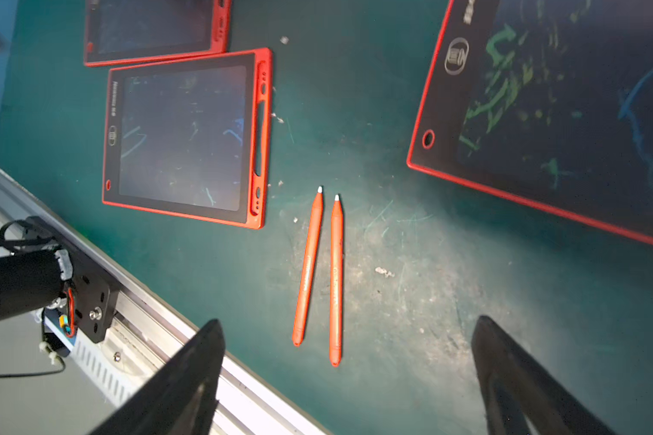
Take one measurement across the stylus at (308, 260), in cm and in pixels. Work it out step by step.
Actual size ≈ 12.1 cm
Endpoints: (296, 345), (320, 186)
Size in the image = sqrt((320 - 296)^2 + (345 - 186)^2) = 161 px
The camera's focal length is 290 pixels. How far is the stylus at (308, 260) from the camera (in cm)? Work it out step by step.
Distance from the camera = focal length * actual size / size in the image = 290 * 12.1 / 161 = 21.8 cm
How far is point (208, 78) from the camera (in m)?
0.274
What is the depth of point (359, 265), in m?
0.215
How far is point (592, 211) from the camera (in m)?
0.162
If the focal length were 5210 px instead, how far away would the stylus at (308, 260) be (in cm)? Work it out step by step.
Distance from the camera = focal length * actual size / size in the image = 5210 * 12.1 / 161 = 391.6 cm
